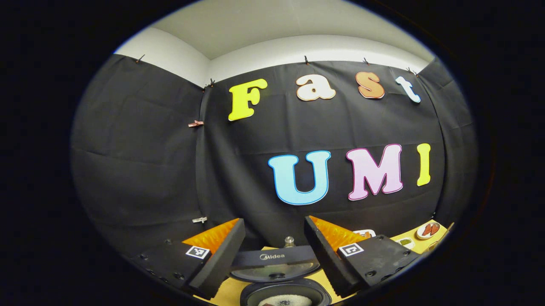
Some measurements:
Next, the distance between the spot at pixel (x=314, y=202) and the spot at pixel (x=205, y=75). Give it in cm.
152.7 cm
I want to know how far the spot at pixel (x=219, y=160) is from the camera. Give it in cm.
78.0 cm
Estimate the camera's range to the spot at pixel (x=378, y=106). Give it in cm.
56.2 cm
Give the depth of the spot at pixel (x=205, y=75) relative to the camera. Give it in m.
1.008 m
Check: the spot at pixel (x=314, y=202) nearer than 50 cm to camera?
no
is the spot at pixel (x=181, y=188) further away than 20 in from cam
yes
